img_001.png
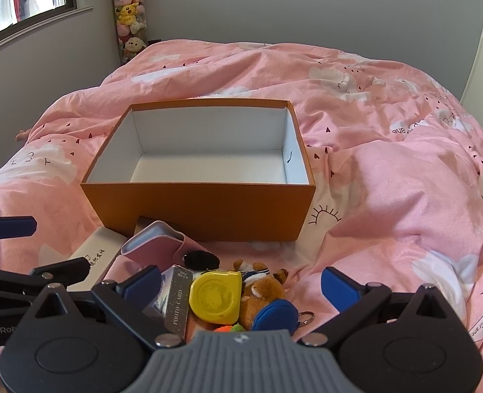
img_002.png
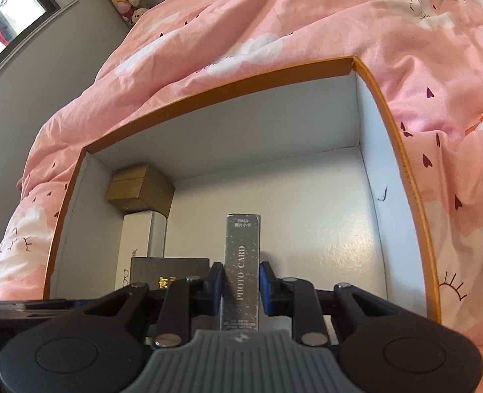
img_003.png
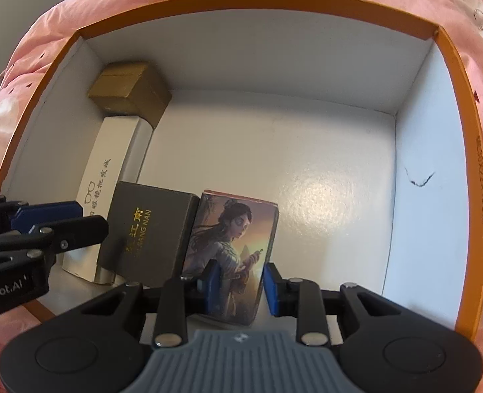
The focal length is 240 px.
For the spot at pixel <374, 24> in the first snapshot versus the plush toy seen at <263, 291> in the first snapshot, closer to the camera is the plush toy seen at <263, 291> in the first snapshot.
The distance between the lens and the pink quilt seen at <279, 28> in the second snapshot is thirty-two centimetres.
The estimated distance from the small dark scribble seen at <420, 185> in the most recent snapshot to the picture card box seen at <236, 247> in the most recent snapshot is thirteen centimetres.
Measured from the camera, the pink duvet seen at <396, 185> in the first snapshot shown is thirty centimetres away.
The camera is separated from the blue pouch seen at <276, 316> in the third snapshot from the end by twenty-one centimetres.
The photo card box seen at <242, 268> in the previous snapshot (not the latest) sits fourteen centimetres from the camera.
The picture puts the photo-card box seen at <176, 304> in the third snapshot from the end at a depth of twenty-two centimetres.
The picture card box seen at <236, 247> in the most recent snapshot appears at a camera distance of seventeen centimetres.
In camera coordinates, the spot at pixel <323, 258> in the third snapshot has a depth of eighteen centimetres.
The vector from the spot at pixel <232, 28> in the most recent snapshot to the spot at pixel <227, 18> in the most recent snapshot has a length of one centimetre.
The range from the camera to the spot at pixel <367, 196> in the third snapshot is eighteen centimetres.
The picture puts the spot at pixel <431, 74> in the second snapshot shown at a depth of twenty-one centimetres.
